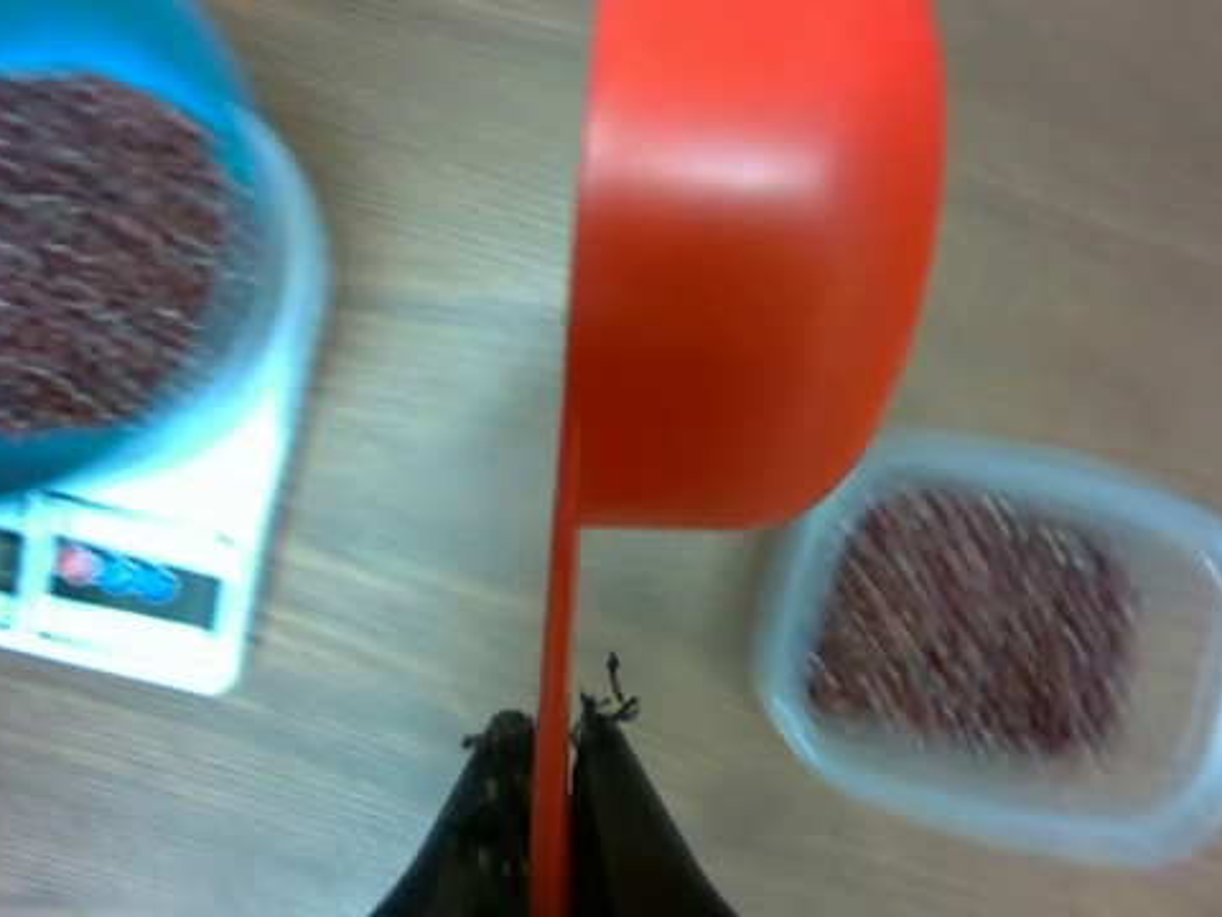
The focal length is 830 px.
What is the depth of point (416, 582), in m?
0.324
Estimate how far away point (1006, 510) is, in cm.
29.5
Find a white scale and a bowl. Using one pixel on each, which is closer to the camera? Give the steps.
White scale: at (98, 574), depth ≈ 30.1 cm
Bowl: at (1131, 803), depth ≈ 33.9 cm
Depths: 30.1 < 33.9
Closer: white scale
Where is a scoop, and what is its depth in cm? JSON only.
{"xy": [759, 194], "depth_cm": 8.9}
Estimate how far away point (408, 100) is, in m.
0.318
